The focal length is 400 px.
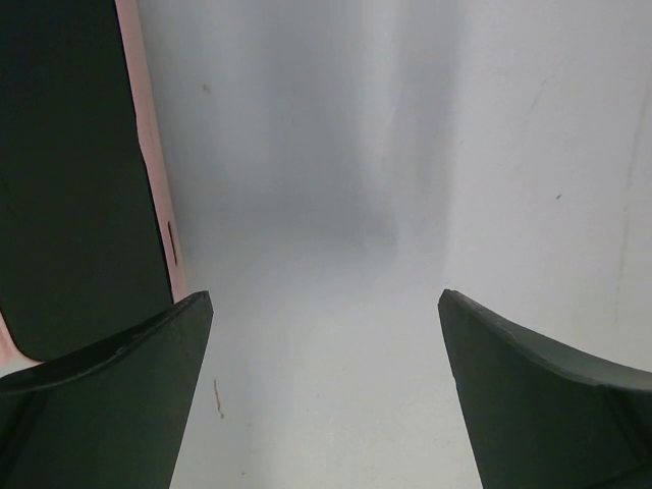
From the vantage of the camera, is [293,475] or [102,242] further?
[293,475]

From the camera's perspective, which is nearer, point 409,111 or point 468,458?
point 409,111

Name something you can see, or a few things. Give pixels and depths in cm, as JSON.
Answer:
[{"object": "phone", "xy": [76, 173], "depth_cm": 14.2}]

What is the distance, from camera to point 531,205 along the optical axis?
17.3 cm

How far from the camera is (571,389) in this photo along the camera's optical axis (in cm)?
6.9

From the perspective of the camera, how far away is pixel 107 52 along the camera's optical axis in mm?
128

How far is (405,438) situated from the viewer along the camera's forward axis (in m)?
0.221

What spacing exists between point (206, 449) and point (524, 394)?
181 millimetres

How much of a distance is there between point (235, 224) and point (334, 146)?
5.1 centimetres

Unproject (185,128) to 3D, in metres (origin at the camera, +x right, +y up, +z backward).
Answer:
(-0.053, 0.044, -0.147)

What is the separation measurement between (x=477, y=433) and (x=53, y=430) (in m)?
0.103

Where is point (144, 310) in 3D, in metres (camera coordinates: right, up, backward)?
(-0.077, -0.026, -0.165)

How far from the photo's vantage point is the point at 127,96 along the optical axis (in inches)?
5.26

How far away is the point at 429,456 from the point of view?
0.749 ft

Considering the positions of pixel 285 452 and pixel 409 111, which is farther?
pixel 285 452

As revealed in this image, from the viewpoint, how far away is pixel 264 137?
0.496 ft

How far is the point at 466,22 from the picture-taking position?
0.143m

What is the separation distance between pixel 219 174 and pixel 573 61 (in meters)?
0.143
